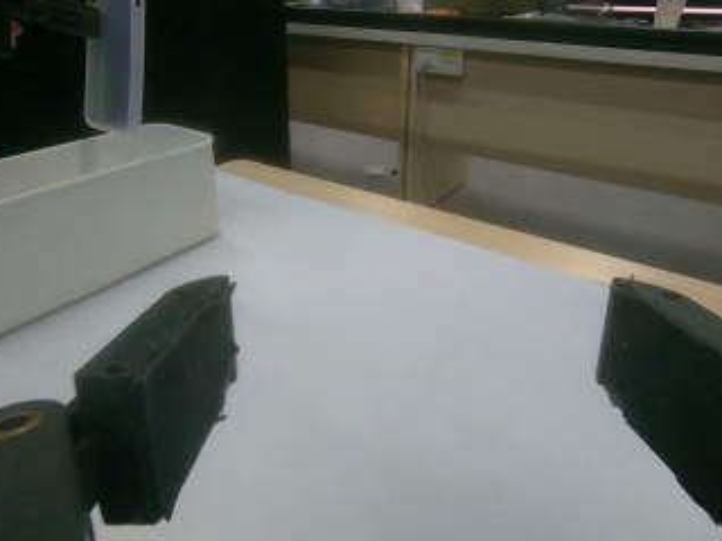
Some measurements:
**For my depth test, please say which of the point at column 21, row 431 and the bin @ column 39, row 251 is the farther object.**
The bin @ column 39, row 251

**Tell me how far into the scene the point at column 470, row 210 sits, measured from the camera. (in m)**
2.239 m

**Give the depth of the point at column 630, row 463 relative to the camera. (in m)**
0.263 m

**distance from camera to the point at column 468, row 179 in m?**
2.579 m

